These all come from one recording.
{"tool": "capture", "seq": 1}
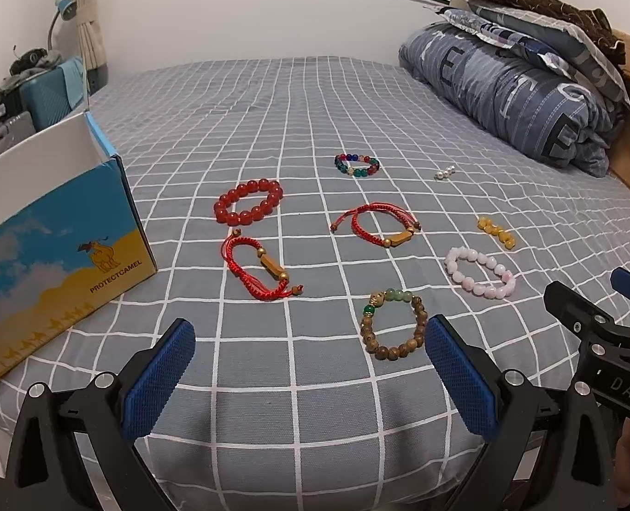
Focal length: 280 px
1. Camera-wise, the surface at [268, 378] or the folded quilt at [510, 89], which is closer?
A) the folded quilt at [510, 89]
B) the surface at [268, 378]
B
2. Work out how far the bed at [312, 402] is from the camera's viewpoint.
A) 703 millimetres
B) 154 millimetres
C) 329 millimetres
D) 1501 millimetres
B
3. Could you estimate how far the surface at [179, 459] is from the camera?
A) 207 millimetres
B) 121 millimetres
B
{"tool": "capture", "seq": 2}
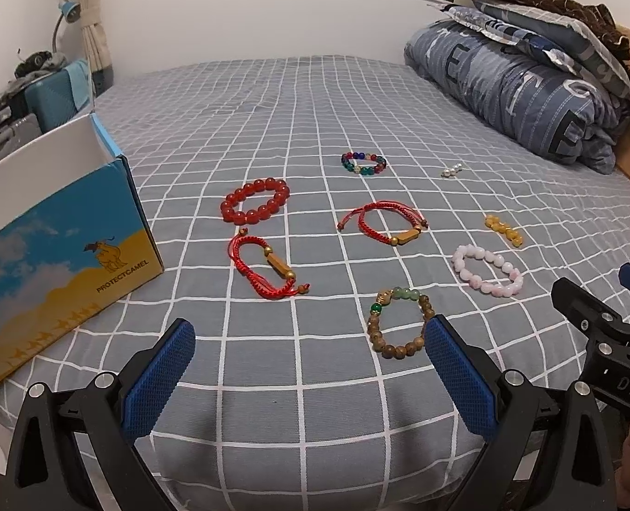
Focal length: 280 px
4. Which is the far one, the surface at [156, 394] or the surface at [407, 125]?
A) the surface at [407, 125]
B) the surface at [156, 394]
A
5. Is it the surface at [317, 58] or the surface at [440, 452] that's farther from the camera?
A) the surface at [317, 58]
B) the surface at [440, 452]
A
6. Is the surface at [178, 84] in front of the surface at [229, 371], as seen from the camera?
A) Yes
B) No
B
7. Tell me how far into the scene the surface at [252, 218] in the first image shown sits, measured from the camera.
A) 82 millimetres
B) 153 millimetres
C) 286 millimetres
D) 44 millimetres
C
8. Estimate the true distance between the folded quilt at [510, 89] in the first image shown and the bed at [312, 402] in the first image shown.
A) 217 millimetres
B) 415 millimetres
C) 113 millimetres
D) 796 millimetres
D
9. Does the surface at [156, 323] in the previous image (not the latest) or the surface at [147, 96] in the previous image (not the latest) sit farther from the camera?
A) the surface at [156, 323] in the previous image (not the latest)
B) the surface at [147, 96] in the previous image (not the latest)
B
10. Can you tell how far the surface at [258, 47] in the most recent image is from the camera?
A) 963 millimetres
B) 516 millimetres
A
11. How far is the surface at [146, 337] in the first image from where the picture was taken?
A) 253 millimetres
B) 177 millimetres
B
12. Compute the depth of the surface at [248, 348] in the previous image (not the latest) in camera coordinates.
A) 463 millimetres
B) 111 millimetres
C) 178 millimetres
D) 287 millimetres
C
